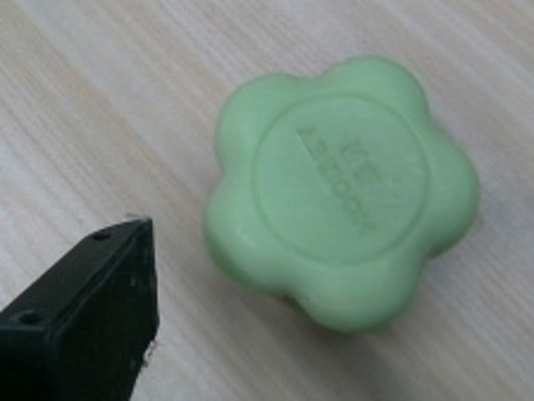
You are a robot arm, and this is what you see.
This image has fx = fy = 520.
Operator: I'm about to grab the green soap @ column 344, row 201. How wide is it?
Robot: Around 6.0 centimeters, I'd say.
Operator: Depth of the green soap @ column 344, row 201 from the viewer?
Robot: I'd estimate 11.4 centimeters.
